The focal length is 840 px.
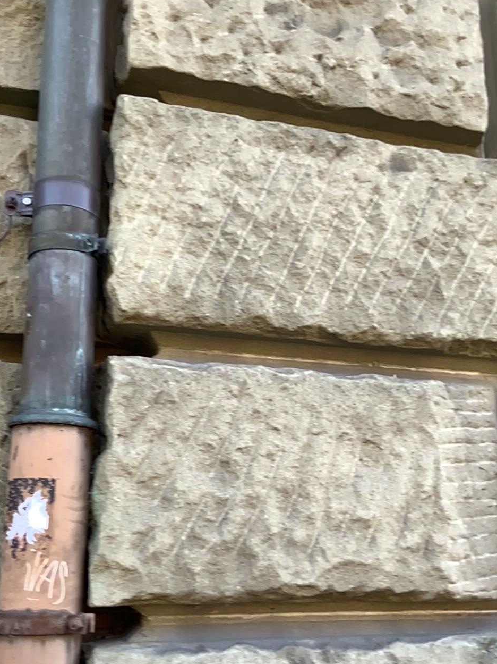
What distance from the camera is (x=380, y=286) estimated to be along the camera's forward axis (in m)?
1.73

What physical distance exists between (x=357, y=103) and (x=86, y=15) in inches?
23.2

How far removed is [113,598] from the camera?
1.43 metres

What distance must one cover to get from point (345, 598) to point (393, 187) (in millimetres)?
847

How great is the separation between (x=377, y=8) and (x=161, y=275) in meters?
0.83

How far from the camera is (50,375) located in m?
1.52

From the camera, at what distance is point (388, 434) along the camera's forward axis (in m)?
1.64

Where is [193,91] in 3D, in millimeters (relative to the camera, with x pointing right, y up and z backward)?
(-111, 489, -1751)

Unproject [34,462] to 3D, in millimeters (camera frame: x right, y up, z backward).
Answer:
(-364, -222, -1430)

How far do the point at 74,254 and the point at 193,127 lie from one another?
0.34m

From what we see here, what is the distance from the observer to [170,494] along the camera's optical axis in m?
1.47

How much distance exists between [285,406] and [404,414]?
0.25 meters

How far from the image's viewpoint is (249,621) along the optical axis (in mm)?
1545

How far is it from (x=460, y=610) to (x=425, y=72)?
46.1 inches

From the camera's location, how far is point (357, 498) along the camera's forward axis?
1.58 metres

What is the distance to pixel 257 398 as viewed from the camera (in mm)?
1562

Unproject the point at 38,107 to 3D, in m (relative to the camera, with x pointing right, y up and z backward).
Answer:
(-0.41, 0.44, -1.69)

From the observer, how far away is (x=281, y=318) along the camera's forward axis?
1651 mm
